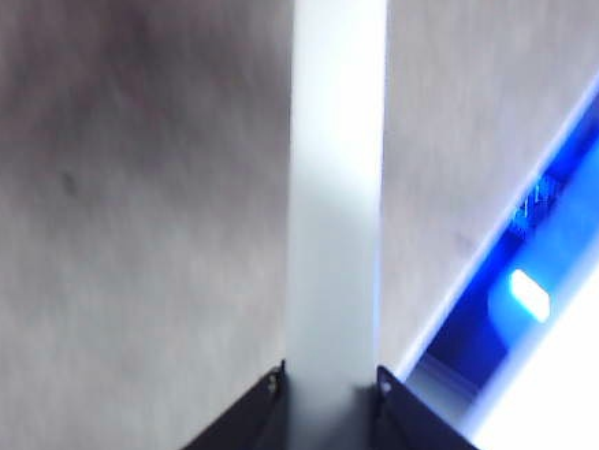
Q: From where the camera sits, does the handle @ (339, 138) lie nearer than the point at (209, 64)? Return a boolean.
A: true
